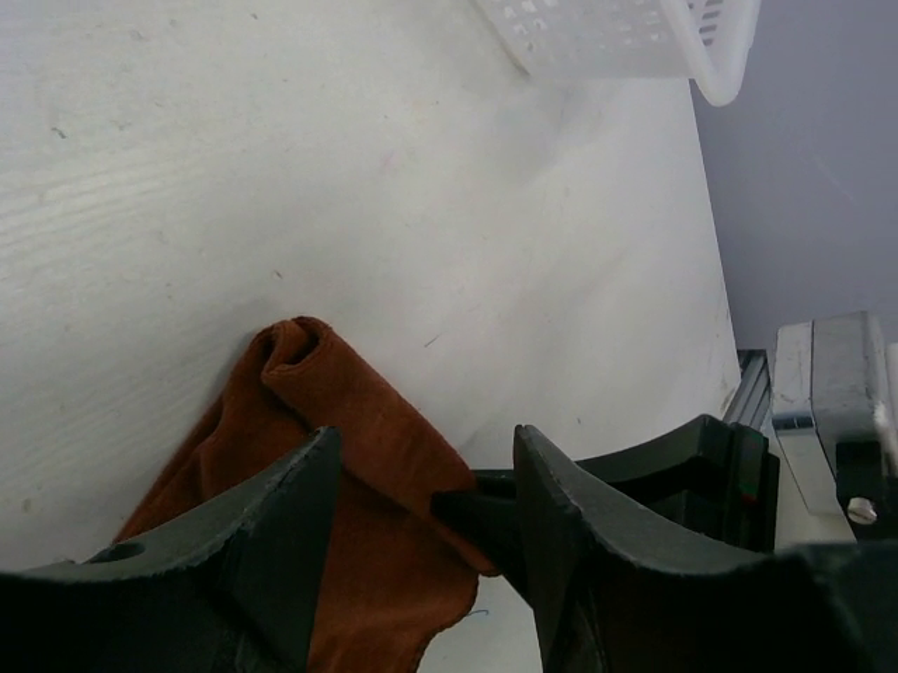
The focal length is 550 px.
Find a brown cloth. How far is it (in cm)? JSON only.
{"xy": [400, 574], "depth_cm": 22.1}
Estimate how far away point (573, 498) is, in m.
0.091
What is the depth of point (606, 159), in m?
0.382
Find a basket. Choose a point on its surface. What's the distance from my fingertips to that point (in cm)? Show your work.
Where the fingertips would meet: pixel (427, 431), depth: about 14.8 cm
Basket: pixel (559, 38), depth: about 26.5 cm
Forward = object depth - fingertip depth = 26.5 - 14.8 = 11.7 cm
Right of the fingertips: about 5.7 cm
Down from the fingertips: about -17.2 cm
Total distance = sqrt(forward^2 + right^2 + down^2) = sqrt(11.7^2 + 5.7^2 + (-17.2)^2) = 21.6 cm
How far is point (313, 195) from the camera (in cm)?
21.3
